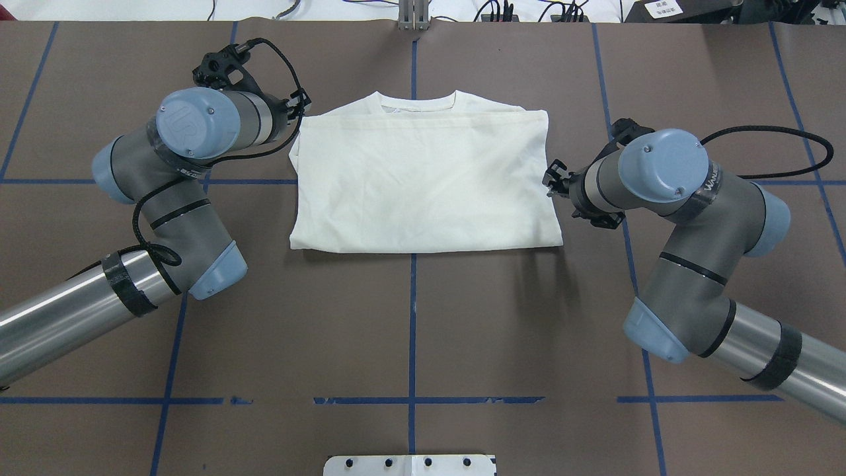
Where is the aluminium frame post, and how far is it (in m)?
(413, 14), 0.993 m
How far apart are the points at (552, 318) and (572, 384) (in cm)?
11.2
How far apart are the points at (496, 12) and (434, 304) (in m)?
0.764
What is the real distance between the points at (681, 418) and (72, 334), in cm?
86.8
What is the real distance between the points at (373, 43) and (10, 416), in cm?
94.3
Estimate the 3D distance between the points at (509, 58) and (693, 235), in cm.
64.5
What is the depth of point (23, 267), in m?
0.824
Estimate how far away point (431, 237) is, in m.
0.841
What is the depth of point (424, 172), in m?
0.897
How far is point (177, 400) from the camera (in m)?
0.757
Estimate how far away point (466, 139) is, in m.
0.931
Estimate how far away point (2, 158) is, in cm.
89.9
